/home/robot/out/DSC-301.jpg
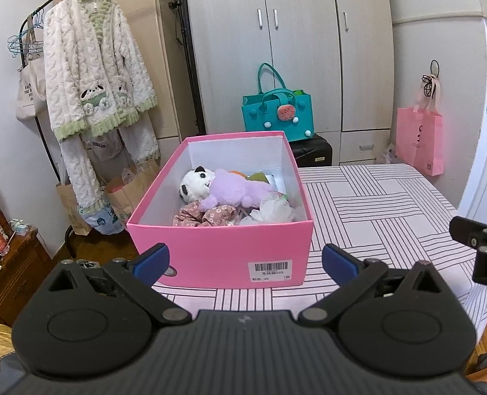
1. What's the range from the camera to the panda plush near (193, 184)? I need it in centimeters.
I'd estimate 40.5 cm.
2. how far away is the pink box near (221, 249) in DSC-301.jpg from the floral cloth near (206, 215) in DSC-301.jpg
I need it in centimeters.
It's about 10.9 cm.
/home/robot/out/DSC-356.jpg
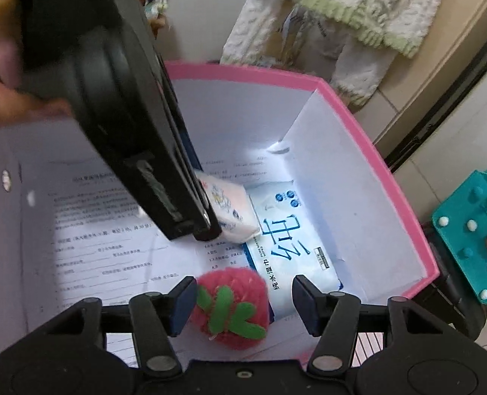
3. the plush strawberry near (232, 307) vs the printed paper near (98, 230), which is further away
The printed paper is farther.
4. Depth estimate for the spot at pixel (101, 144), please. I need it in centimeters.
The spot at pixel (101, 144) sits about 6.8 cm away.
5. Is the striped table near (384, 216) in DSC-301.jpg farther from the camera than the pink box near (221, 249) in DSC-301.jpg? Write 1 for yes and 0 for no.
1
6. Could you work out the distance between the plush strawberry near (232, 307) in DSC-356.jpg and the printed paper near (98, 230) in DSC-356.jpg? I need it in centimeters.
Around 12.8 cm, point to point.
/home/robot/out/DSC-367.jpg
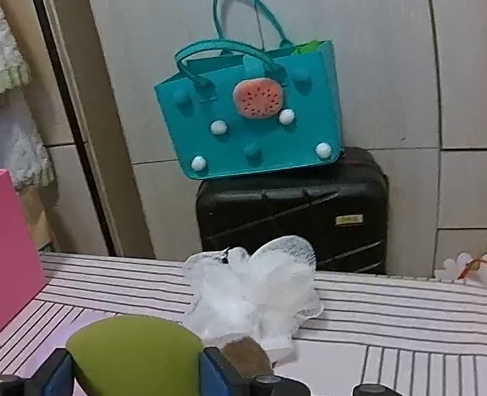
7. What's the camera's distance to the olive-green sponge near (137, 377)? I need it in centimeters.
13.6 cm.
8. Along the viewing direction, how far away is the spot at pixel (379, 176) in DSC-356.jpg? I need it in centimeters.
Roughly 21.0 cm.
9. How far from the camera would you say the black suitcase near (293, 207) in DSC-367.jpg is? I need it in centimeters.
It's about 82.4 cm away.
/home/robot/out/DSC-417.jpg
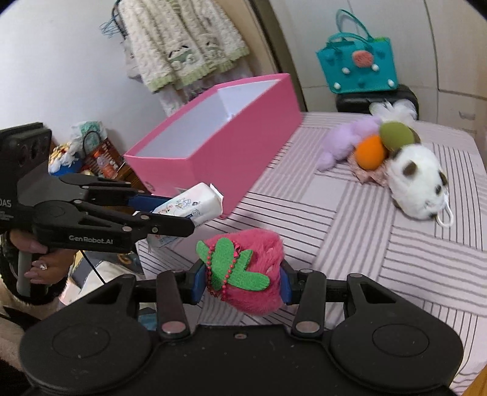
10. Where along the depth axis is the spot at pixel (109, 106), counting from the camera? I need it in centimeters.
Around 122.1 cm.
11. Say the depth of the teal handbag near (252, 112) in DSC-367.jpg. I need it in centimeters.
That's 79.0 cm.
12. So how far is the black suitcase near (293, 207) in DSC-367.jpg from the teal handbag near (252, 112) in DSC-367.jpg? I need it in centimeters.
17.7 cm
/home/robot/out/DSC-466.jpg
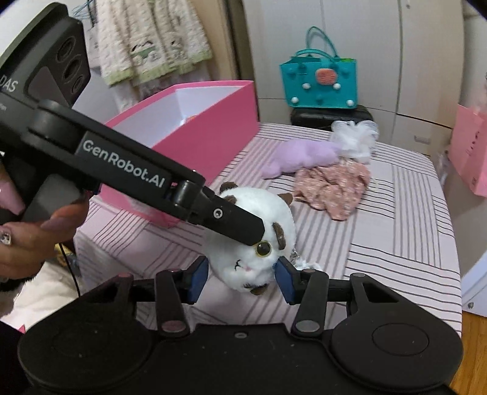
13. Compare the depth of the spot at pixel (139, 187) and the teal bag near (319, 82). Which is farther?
The more distant is the teal bag near (319, 82).
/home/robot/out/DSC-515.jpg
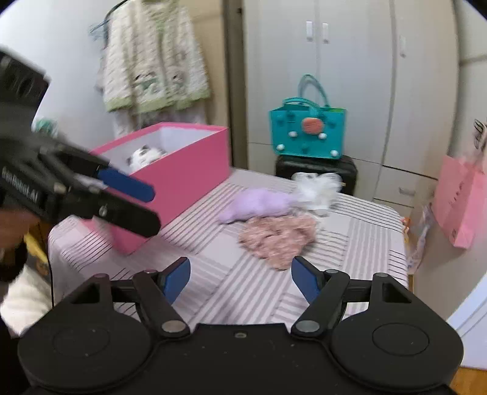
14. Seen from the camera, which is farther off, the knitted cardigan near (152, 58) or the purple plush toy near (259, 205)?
That would be the knitted cardigan.
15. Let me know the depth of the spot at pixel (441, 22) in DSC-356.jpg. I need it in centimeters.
I'd say 62.8 cm.
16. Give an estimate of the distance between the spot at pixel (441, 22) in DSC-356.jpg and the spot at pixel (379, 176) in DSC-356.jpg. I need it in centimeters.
The distance is about 91.0 cm.
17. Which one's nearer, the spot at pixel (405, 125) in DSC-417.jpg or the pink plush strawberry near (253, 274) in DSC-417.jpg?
It looks like the pink plush strawberry near (253, 274) in DSC-417.jpg is nearer.
